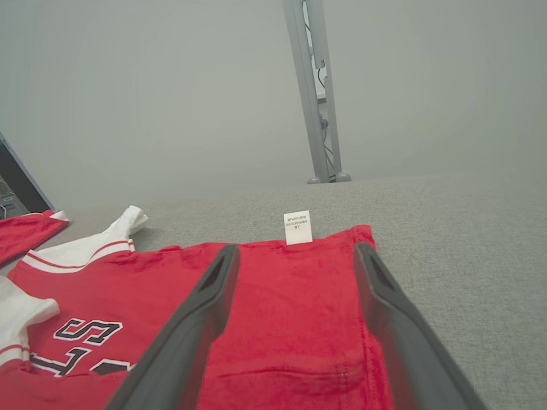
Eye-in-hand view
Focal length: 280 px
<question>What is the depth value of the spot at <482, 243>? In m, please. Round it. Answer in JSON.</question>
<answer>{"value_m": 0.22}</answer>
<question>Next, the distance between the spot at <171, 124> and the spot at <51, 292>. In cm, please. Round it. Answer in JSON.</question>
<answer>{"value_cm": 55}</answer>
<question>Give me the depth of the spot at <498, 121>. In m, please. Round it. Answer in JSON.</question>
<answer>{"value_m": 0.57}</answer>
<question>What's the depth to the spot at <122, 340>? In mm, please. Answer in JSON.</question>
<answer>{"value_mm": 223}</answer>
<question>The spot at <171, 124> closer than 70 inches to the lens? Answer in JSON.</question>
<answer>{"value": true}</answer>
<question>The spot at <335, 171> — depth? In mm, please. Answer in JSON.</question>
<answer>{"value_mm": 733}</answer>
